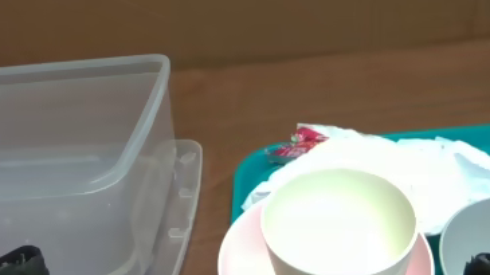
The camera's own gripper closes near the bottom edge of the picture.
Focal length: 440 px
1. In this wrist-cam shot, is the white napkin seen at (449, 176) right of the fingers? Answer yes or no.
Yes.
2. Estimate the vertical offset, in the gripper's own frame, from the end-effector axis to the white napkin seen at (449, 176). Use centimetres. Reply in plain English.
The up/down offset of the white napkin seen at (449, 176) from the tool axis, in gripper coordinates, is 11.5 cm down.
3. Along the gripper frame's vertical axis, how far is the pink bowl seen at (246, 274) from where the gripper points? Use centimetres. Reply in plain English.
The up/down offset of the pink bowl from the tool axis, in the tool frame, is 11.8 cm down.
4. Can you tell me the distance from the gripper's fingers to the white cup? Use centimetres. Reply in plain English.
From the fingertips, the distance to the white cup comes to 14.6 cm.
